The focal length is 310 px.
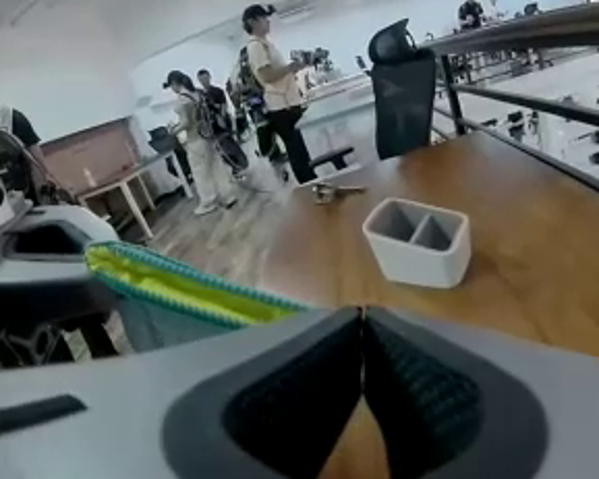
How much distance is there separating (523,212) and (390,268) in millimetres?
242

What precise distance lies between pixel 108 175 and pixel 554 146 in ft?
21.16

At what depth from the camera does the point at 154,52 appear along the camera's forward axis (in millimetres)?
3874

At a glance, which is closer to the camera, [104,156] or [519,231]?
[519,231]

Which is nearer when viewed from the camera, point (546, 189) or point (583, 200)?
point (583, 200)

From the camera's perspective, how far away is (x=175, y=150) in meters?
4.22

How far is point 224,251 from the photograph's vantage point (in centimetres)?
257.7

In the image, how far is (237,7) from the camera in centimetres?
340.3

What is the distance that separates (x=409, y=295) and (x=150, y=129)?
16.602 feet

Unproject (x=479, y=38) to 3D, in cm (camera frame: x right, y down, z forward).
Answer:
(55.9, -61.3, 72.3)

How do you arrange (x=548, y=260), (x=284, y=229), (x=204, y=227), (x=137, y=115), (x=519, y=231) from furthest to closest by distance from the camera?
(x=137, y=115)
(x=204, y=227)
(x=284, y=229)
(x=519, y=231)
(x=548, y=260)

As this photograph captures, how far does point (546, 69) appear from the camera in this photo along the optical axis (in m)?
3.31

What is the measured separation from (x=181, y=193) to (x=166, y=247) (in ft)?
6.54

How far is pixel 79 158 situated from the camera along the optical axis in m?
3.34

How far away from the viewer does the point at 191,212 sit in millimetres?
3838

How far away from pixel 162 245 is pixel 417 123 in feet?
9.31

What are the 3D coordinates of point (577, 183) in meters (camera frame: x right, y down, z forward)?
(0.478, -0.068, 0.405)

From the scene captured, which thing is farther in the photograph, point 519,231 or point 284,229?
point 284,229

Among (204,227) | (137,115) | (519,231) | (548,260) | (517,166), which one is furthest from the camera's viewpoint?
(137,115)

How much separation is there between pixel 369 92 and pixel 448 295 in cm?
218.6

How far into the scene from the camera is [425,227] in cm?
41.1

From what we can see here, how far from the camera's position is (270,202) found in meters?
3.20

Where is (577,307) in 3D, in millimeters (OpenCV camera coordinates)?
(288, 95, 263)
